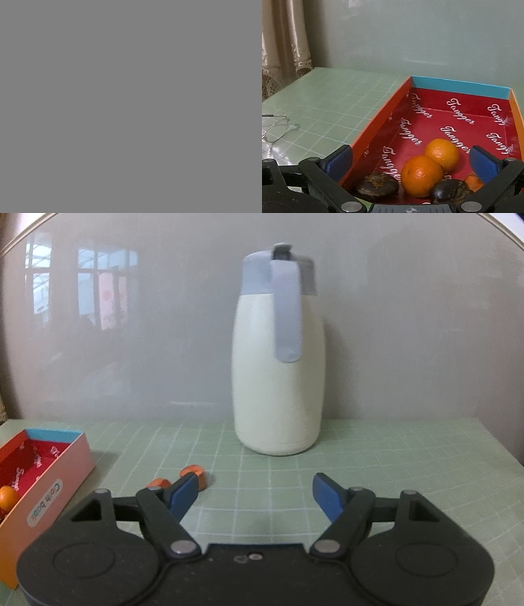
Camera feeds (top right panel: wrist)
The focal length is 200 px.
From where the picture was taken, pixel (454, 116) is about 316 millimeters away.
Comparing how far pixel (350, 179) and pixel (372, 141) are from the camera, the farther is pixel (372, 141).
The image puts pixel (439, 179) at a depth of 176 millimeters.
